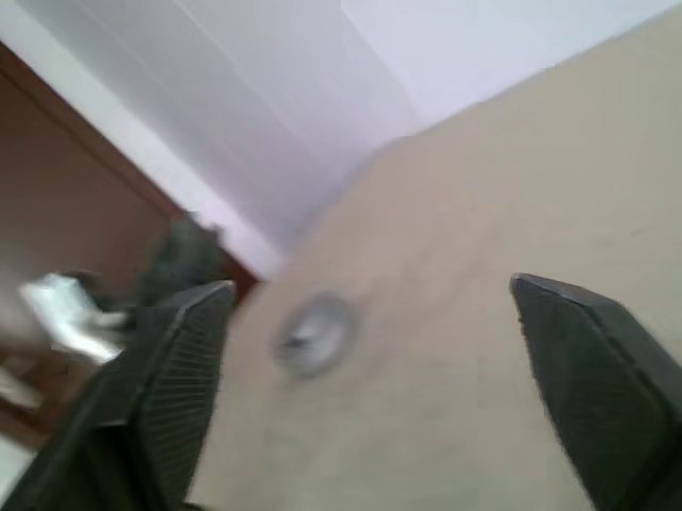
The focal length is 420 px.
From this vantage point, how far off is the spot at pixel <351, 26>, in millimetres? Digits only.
749
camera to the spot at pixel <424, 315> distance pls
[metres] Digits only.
0.360
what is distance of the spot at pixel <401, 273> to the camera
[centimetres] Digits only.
45.1
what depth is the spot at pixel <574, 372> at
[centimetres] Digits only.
7.6
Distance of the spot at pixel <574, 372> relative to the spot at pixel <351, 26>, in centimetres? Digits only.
80.0
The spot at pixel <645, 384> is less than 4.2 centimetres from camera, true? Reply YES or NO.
NO.
